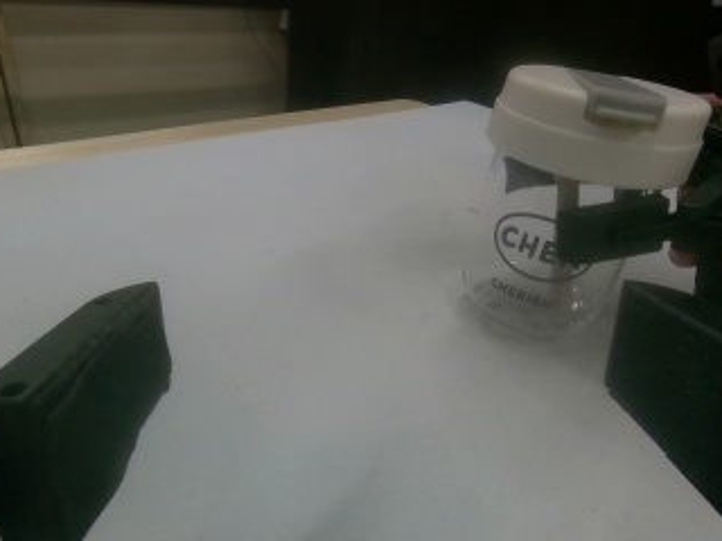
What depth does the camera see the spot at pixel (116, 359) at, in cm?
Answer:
7.1cm.
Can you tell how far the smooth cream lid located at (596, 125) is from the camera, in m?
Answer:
0.185m.
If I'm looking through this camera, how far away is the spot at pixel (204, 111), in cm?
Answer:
170.2cm.
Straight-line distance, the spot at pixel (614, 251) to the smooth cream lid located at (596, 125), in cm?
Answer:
4.9cm.
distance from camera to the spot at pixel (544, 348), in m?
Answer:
0.250m.
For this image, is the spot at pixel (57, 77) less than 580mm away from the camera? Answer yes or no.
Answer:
No.
